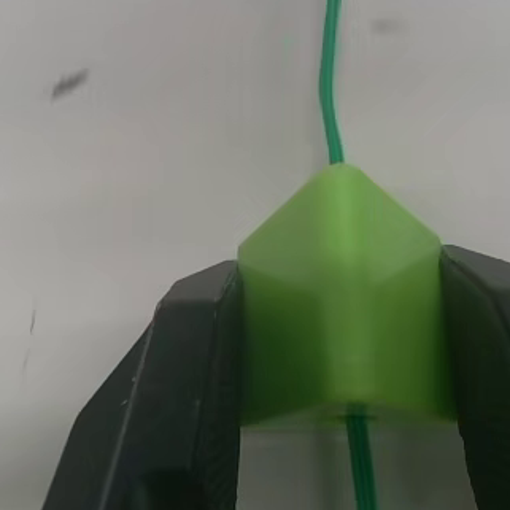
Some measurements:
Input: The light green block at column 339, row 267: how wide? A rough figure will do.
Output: 1 in
